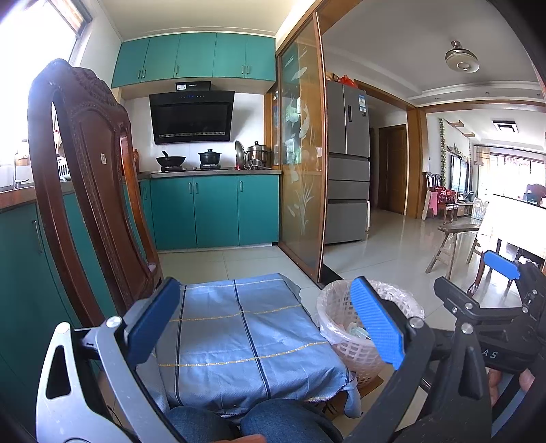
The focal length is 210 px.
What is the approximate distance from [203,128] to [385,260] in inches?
93.37

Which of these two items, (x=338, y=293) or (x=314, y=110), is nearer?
(x=338, y=293)

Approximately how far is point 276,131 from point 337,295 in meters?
2.012

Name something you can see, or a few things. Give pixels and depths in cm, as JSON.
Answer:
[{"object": "blue cloth", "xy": [239, 327], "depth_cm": 44.6}]

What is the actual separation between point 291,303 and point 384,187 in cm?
498.7

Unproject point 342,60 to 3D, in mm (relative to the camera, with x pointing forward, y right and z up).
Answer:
(2262, 1138, 2330)

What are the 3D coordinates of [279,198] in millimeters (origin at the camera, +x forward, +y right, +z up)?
(2130, 144, 209)

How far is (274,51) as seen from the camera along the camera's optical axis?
5.968 feet

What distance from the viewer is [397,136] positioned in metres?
3.879

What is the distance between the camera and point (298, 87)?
153.4 cm

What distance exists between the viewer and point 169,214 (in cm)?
185.3

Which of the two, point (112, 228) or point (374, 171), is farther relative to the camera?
point (374, 171)

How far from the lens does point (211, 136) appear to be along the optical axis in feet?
7.266

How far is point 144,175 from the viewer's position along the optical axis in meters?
1.547

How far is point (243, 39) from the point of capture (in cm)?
169.4

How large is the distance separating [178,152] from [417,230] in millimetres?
3611

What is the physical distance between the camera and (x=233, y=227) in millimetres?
2059

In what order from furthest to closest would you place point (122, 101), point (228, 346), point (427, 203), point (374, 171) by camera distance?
1. point (374, 171)
2. point (427, 203)
3. point (122, 101)
4. point (228, 346)
